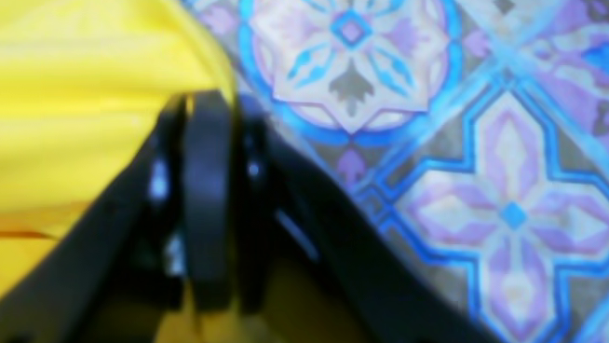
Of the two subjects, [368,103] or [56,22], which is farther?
[368,103]

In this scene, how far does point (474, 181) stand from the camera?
200 millimetres

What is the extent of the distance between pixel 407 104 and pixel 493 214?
0.050 metres

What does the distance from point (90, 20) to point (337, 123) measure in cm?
9.4

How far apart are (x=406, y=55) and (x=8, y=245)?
156 millimetres

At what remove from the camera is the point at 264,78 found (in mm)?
188

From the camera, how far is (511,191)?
20.3cm

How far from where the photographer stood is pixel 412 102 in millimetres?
201

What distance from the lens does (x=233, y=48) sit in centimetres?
18.7

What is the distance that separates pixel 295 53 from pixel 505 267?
4.24 inches

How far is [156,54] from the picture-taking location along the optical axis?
0.510ft

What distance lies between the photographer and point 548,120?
0.213m

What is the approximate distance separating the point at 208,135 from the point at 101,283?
37 mm

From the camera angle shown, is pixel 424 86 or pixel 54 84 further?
pixel 424 86

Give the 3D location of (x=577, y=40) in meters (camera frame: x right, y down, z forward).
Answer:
(0.108, -0.053, 0.224)

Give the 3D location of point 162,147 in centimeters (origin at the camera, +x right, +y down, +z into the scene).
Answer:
(-2.6, -0.4, 9.2)

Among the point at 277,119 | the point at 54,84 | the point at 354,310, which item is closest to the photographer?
the point at 354,310

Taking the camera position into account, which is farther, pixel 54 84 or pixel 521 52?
pixel 521 52

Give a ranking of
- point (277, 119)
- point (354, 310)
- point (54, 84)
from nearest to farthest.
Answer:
point (354, 310)
point (54, 84)
point (277, 119)

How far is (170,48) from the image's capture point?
0.516 ft

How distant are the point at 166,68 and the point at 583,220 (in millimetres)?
162

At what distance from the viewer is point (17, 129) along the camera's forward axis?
0.140m

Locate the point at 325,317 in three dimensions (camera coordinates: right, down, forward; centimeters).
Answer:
(0.3, 2.1, 7.5)
